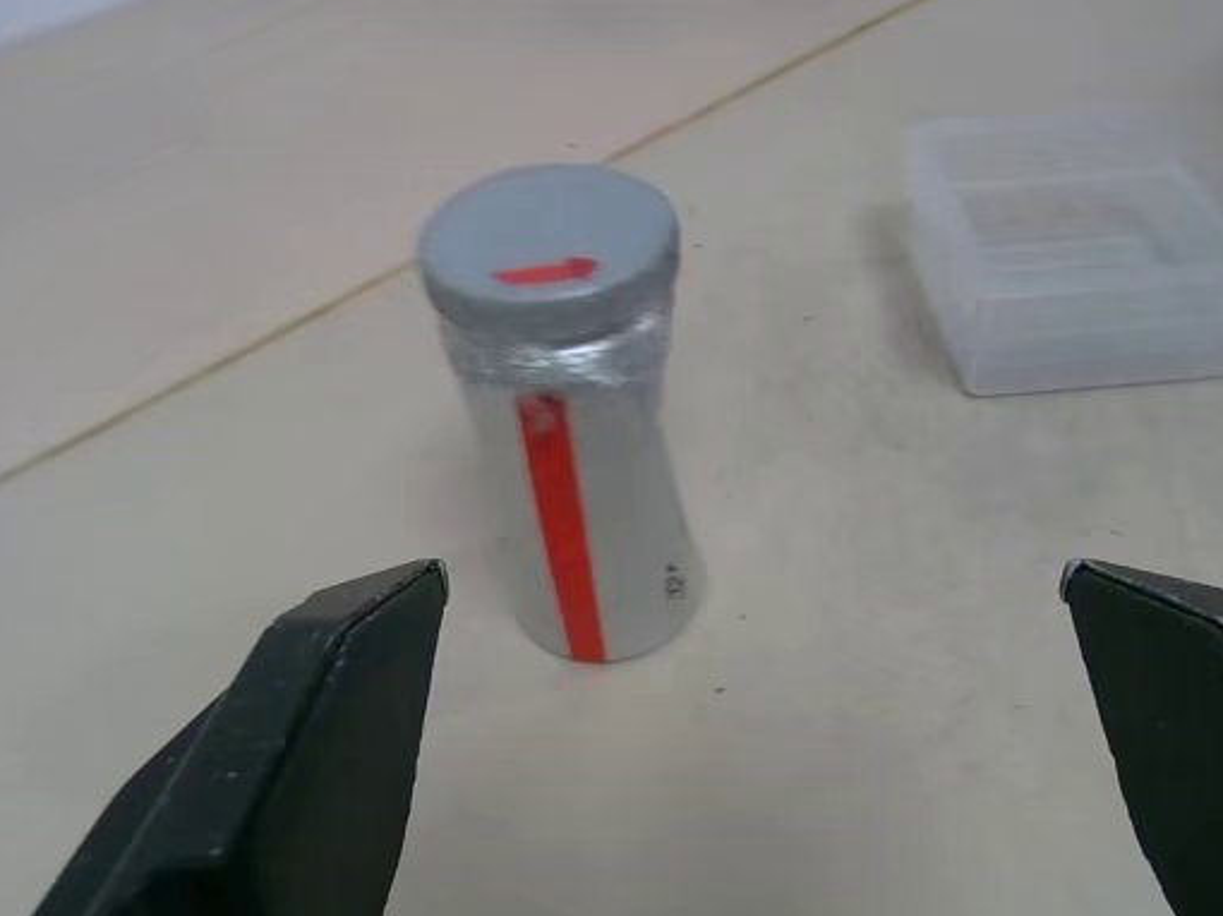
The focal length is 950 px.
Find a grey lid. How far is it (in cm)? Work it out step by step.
Location: (543, 250)
Opposite edges: (418, 251), (677, 251)
Apparent span = 677 − 418 = 259 px
Real span ≈ 4.7 cm
Depth = focal length × real span / apparent span = 950 × 4.7 / 259 = 17.2 cm
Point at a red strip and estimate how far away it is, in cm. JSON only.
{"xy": [543, 411], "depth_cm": 17.9}
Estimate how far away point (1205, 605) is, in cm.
8.1
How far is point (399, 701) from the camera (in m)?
0.09
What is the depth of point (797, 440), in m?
0.28
